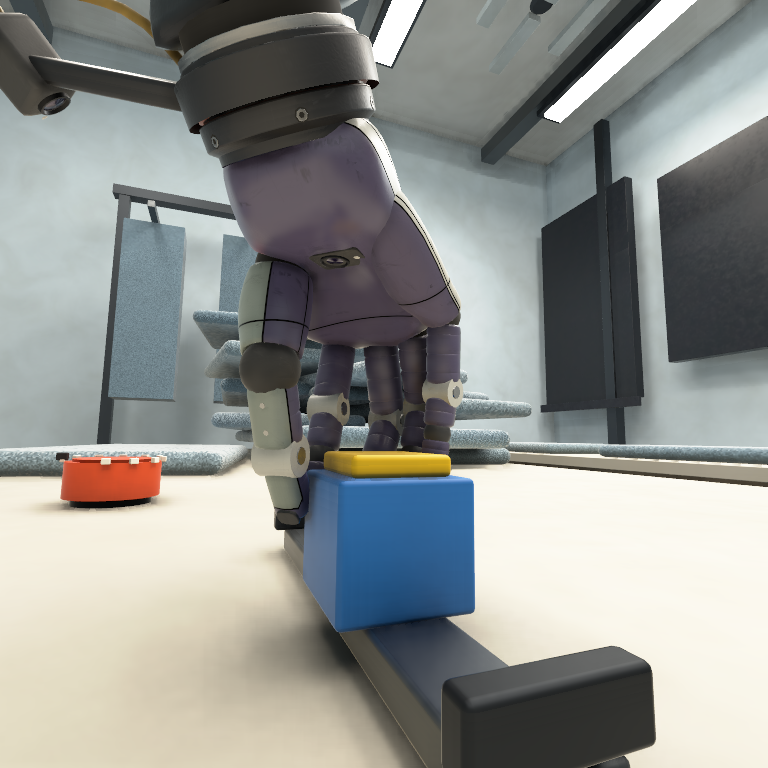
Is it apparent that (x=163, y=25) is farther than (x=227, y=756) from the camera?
Yes

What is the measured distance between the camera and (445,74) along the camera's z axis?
4.051 m

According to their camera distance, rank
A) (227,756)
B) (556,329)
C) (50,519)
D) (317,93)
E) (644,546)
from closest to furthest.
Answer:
(227,756) < (317,93) < (644,546) < (50,519) < (556,329)

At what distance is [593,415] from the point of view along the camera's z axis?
4.502m

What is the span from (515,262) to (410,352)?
5244 millimetres

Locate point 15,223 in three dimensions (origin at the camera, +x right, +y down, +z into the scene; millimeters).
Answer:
(-2789, -1215, 3385)

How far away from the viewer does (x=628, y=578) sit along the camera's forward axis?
0.796ft

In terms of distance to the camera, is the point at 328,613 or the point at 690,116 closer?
the point at 328,613

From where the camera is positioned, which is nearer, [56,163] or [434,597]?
[434,597]

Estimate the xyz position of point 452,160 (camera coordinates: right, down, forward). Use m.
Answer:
(0.750, -2.448, 4.898)

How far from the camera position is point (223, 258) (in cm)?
305.1

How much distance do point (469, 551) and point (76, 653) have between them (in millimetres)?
138

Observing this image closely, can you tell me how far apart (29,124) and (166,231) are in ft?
5.806

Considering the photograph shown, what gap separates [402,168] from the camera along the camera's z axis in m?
4.659

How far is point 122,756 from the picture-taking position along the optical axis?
0.339 ft

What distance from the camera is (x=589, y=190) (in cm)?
471.7

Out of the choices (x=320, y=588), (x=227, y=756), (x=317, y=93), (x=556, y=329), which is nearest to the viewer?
(x=227, y=756)

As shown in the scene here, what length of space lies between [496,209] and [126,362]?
4.090 metres

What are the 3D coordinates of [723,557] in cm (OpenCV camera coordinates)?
(22.0, 11.2, 29.0)

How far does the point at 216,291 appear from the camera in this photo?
385.7cm

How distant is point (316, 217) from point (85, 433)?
397.8 centimetres

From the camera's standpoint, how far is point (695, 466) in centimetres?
136.3

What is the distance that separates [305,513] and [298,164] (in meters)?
0.128
